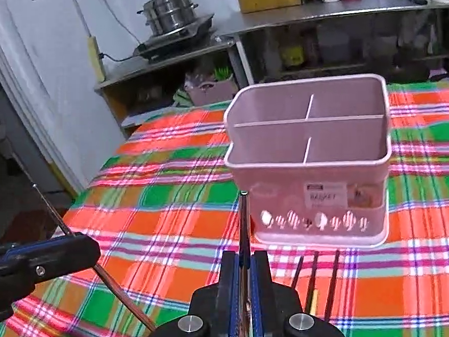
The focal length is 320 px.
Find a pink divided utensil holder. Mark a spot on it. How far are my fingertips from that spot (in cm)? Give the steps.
Where the fingertips would meet: at (243, 268), depth ≈ 12.9 cm
Pink divided utensil holder: at (309, 151), depth ≈ 28.8 cm
Ahead = object depth − fingertip depth = 28.8 − 12.9 = 15.9 cm
Right of the fingertips ≈ 6.3 cm
Down from the fingertips ≈ -6.5 cm
Total distance = √(ahead² + right² + down²) = √(15.9² + 6.3² + (-6.5)²) = 18.3 cm
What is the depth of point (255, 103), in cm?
32.6
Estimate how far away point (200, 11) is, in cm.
153.1
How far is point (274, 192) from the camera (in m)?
0.28
